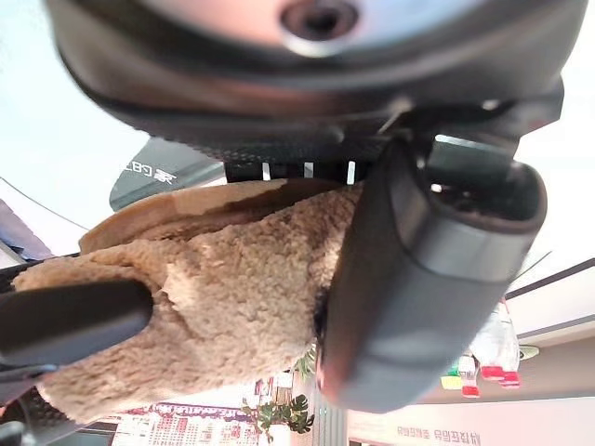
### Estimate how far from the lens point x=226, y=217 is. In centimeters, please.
From the viewpoint of this photo, point x=226, y=217 is 10.1 centimeters away.

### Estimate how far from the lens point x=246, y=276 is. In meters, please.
Measured from the camera, point x=246, y=276 is 0.084 meters away.

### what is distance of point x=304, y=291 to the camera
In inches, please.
In camera coordinates, point x=304, y=291 has a depth of 3.5 inches.

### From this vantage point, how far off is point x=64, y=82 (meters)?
From the lens, point x=64, y=82 is about 0.330 meters away.

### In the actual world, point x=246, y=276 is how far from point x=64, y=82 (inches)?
Point x=246, y=276 and point x=64, y=82 are 16.6 inches apart.

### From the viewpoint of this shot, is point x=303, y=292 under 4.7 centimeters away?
No

